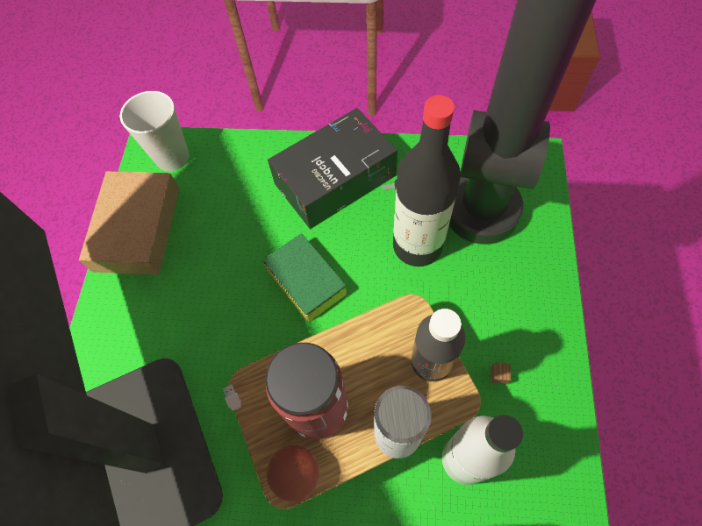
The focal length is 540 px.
How far is the box at x=131, y=223 from where the picture was taken? (in inches) Roughly is fine. Spell it out.
Thirty-two inches
If you measured straight from the box at x=131, y=223 to the plug at x=232, y=398 with a ruler, what would you get? (in inches) Roughly is fine. Spell it out.
Thirteen inches
What's the spatial distance between pixel x=521, y=6 and the bottle at x=482, y=449? (in inches) Roughly is fine. Spell it out.
Sixteen inches
What's the range from the camera to the plug at x=232, y=398? (in inches) Roughly is fine. Spell it out.
Twenty-five inches
Between the cup at x=161, y=138 and pixel x=70, y=300, how much farther out is the latter? (in inches) Roughly is fine. Spell it out.
Twenty-eight inches
